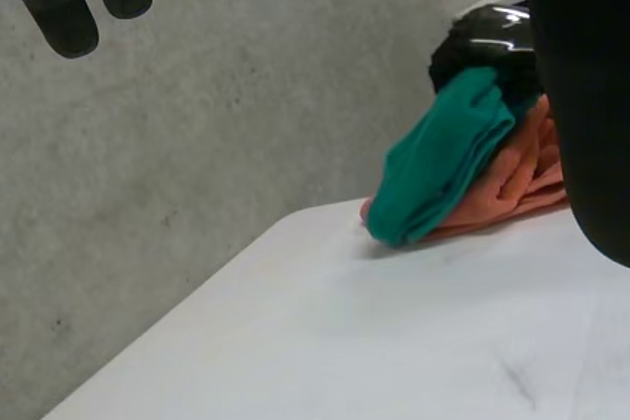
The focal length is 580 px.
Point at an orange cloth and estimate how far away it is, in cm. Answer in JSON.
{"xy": [521, 182], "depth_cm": 60.8}
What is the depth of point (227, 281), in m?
0.804
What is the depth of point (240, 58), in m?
0.980
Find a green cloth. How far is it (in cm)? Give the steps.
Pixel: (432, 167)
Endpoints: (374, 235), (499, 88)
Span in the image = sqrt((499 - 374)**2 + (235 - 88)**2) = 193 px
Physical span ~ 20.8 cm
Depth = focal length * physical span / span in the image = 580 * 20.8 / 193 = 62.5 cm
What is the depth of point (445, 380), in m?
0.417
